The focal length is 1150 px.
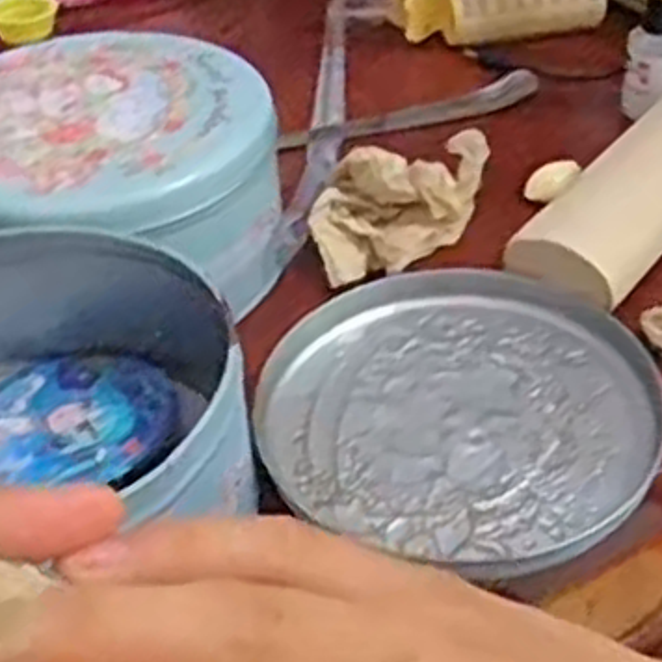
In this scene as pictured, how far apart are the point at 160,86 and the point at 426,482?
182mm

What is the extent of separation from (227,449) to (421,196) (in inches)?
6.51

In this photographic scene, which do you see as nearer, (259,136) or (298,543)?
(298,543)

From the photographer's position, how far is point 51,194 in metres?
0.39

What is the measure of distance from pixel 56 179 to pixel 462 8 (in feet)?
0.90

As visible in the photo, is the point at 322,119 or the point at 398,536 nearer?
the point at 398,536

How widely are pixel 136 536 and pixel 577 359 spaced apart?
244 millimetres

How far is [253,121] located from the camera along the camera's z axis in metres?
0.43

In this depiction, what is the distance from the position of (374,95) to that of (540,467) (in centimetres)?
29.2

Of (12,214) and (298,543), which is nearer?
(298,543)

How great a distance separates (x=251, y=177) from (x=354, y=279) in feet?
0.20

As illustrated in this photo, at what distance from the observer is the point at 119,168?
15.76 inches

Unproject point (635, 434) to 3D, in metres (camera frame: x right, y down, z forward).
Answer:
(0.101, 0.034, 0.381)

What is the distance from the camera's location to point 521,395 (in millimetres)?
401

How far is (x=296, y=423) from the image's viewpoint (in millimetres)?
397

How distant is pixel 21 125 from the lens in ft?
1.38

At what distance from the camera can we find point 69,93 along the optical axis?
1.432 ft

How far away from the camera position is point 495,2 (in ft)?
1.93

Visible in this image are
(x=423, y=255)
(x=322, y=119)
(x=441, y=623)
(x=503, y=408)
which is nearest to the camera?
(x=441, y=623)

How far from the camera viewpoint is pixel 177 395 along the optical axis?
0.40 meters

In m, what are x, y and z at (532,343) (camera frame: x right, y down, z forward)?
(0.074, 0.004, 0.420)

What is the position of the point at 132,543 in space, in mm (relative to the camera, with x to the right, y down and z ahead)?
(-33, 35, 198)

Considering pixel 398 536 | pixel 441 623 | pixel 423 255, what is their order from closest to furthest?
pixel 441 623
pixel 398 536
pixel 423 255
